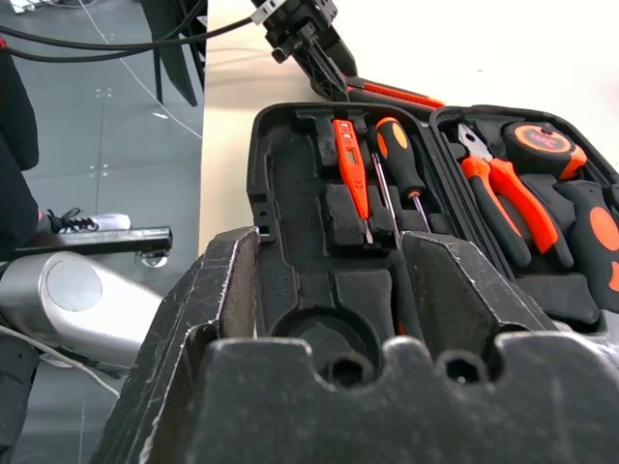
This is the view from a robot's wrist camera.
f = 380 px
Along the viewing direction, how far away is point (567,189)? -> 28.8 cm
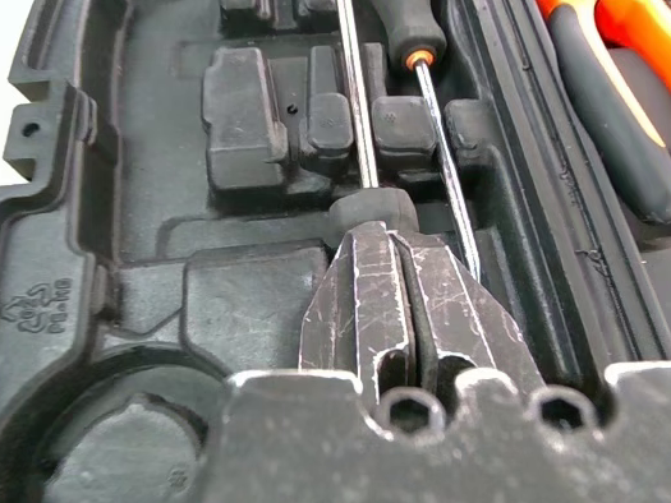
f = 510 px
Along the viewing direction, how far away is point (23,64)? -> 14.6 cm
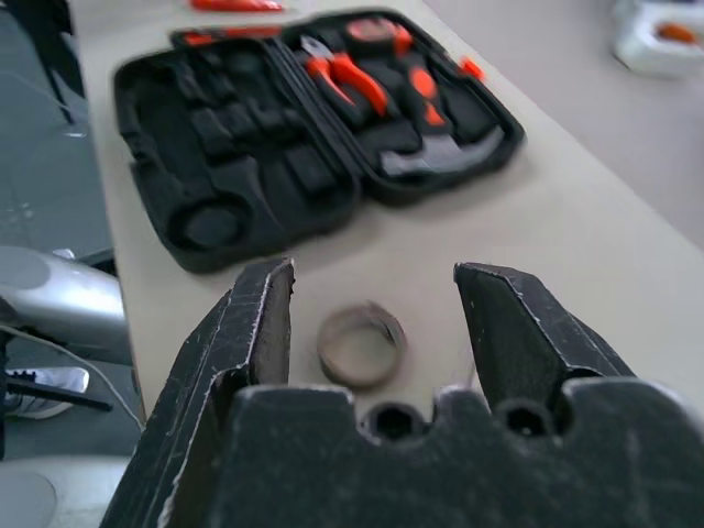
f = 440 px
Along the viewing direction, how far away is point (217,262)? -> 28.1 cm
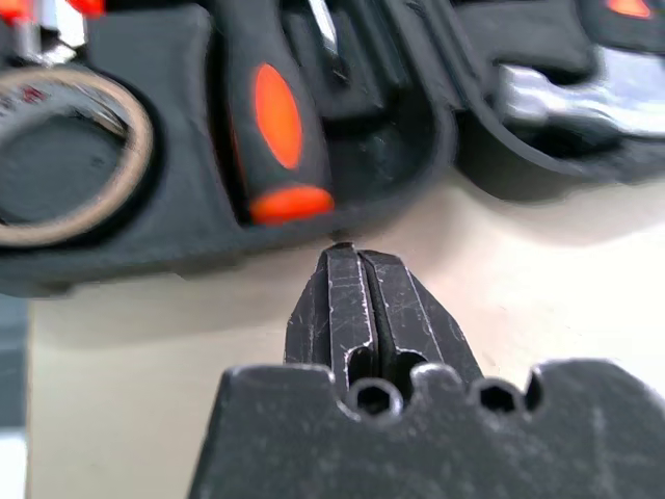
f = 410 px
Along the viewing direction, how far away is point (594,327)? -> 12.7 cm
